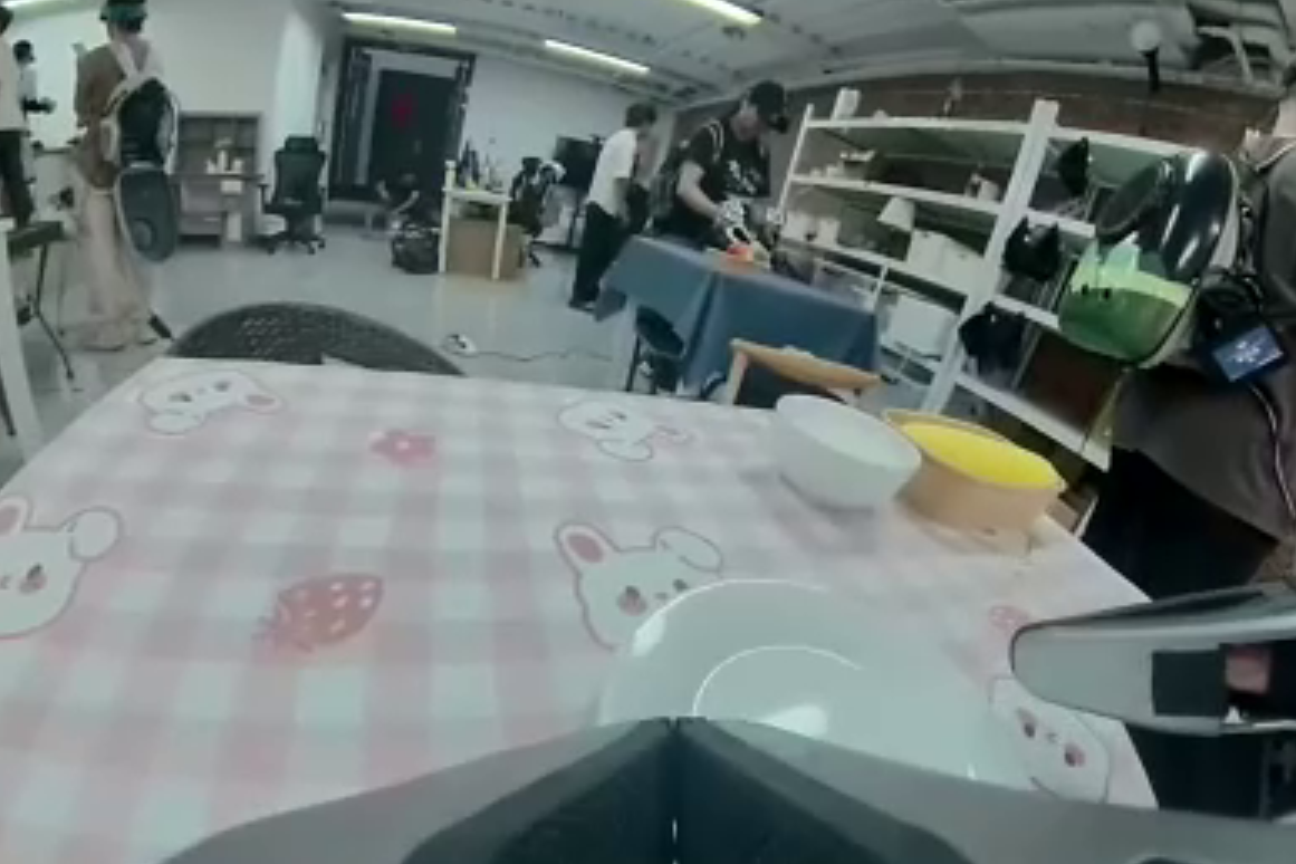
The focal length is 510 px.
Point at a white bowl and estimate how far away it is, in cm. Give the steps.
Position in the image: (842, 457)
Edge pixels: (771, 428), (903, 485)
Apparent span = sqrt((903 - 771)^2 + (485 - 428)^2) = 144 px
Actual span ≈ 8.7 cm
Distance = focal length * actual span / apparent span = 510 * 8.7 / 144 = 30.8 cm
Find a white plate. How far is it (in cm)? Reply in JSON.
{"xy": [795, 658], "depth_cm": 19.0}
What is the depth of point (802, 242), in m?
3.49
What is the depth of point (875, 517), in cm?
32.8
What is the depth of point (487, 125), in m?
5.11
